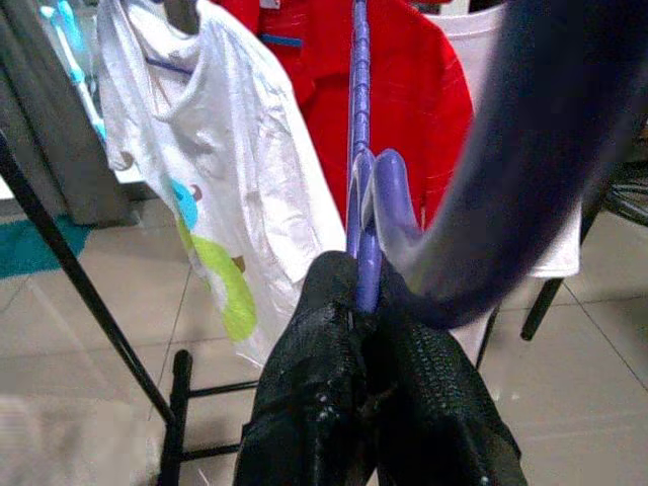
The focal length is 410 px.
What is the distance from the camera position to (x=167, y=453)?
0.817 metres

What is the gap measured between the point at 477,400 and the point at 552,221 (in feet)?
0.097

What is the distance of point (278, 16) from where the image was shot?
0.416m

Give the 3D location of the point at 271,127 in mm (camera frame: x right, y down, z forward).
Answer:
(-48, -102, 373)

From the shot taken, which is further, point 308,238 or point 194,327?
point 194,327

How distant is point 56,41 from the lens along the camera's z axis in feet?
3.789

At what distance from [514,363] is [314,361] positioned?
1.018 metres

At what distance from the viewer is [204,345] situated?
103.6 cm

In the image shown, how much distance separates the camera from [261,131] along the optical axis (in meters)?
0.382

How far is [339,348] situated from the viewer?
2.42 inches

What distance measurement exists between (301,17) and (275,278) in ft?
0.957

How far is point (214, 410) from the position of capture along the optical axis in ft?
2.952

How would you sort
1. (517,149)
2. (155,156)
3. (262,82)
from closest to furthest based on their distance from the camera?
1. (517,149)
2. (262,82)
3. (155,156)

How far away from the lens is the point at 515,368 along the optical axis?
3.054 ft

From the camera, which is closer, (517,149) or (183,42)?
(517,149)

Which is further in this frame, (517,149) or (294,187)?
(294,187)

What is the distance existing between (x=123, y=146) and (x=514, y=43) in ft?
1.999

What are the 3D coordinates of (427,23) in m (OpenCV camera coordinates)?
(0.086, -0.179, 0.341)

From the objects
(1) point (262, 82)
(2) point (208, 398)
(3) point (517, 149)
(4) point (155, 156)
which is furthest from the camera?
(2) point (208, 398)

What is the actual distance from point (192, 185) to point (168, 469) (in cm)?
59.1

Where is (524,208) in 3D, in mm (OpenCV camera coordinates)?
(30, -5, 62)

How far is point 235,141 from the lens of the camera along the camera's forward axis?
417 millimetres

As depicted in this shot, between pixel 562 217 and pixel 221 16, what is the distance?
0.383m
